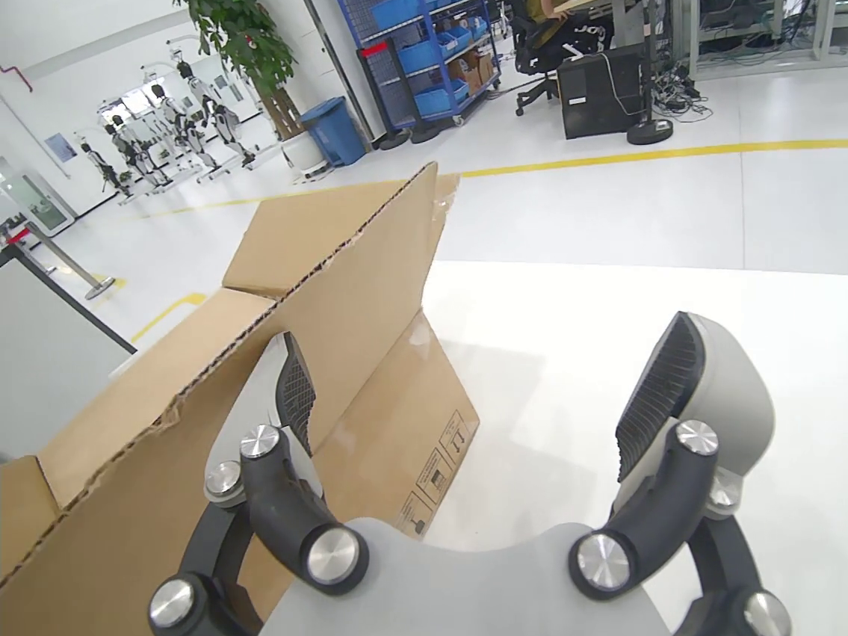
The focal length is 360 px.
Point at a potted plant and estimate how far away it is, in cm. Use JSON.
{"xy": [225, 7], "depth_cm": 271.3}
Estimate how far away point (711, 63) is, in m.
2.536
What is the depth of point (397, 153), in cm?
333.7
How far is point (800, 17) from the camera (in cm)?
235.3
